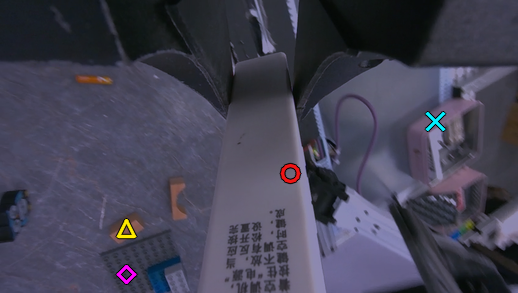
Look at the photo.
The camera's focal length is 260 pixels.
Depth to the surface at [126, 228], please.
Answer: 45.5 cm.
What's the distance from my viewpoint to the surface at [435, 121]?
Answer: 63.5 cm.
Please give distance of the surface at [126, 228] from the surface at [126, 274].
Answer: 12.1 cm.
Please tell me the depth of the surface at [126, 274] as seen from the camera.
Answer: 50.6 cm.
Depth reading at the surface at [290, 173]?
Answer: 7.8 cm.
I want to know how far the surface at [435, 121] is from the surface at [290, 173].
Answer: 69.8 cm.
